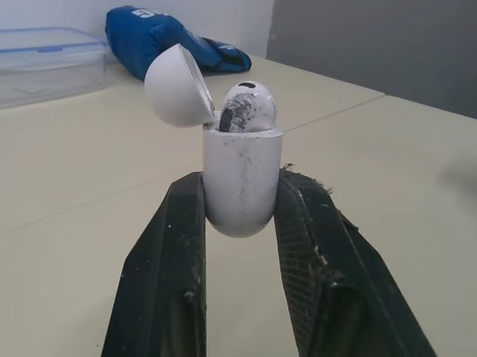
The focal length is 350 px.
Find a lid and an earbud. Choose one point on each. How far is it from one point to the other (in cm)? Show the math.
Lid: pixel (176, 91), depth ~ 8.2 cm
Earbud: pixel (249, 105), depth ~ 8.2 cm
Difference across the image ~ 1.7 cm
Depth difference = 8.2 - 8.2 = 0.0 cm
Distance = sqrt(difference across the image**2 + depth difference**2) = sqrt(1.7**2 + 0.0**2) = 1.7 cm
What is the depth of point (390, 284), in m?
0.060
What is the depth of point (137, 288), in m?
0.060
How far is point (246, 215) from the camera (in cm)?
8.3
